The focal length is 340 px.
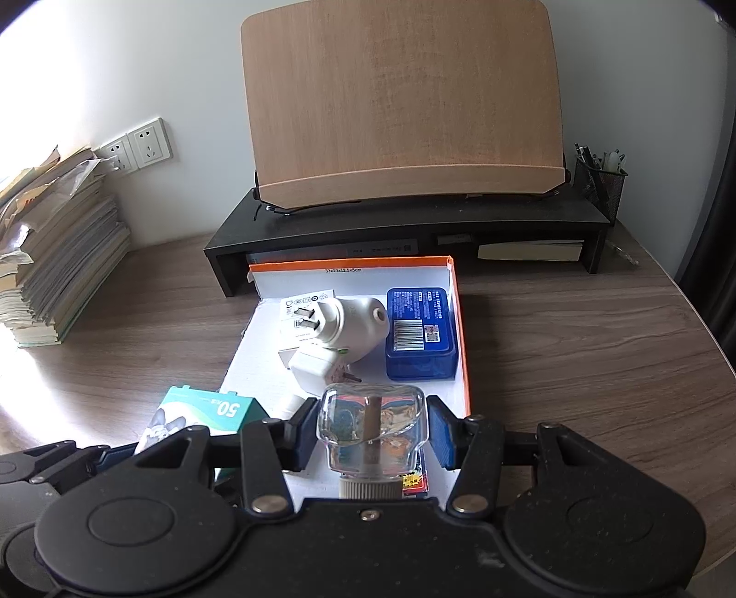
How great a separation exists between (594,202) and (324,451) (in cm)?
54.2

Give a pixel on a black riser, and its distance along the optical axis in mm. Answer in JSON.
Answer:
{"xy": [414, 226], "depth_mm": 355}

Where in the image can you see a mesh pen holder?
(600,184)

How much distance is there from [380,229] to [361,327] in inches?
5.33

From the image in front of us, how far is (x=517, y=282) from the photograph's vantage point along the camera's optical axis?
0.380m

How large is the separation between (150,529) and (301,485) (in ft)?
0.706

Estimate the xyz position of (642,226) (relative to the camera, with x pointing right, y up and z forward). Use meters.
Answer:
(0.575, 0.203, 0.530)

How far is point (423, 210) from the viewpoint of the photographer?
1.223ft

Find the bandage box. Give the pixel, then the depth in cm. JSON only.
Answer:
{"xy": [207, 410], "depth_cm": 16.8}

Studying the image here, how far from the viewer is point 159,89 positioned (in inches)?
16.11

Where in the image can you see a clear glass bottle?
[373, 423]

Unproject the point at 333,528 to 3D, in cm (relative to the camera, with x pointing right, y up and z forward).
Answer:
(-0.6, -3.6, 5.2)

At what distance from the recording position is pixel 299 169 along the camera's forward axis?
38.9 centimetres

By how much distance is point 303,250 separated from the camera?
0.378m

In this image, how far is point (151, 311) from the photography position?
0.439 meters

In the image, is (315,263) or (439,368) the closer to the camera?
(439,368)

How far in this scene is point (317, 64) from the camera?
321 millimetres

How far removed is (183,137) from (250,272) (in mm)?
336

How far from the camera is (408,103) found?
34.1cm

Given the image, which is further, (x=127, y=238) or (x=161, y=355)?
(x=127, y=238)
